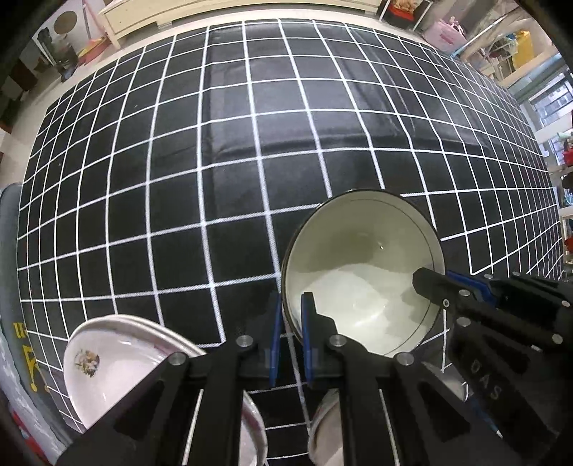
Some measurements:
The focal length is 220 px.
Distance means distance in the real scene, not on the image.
How far are pixel 290,52 and pixel 109,302 from each other? About 0.315 metres.
Where along the depth axis is the black checked tablecloth located at 214,143, counting from the camera? It may not be in the frame, in which case answer "NOT_FOUND". 0.166 metres.
Pixel 297,419 is how far from the camera? Roughly 0.153 metres from the viewpoint.
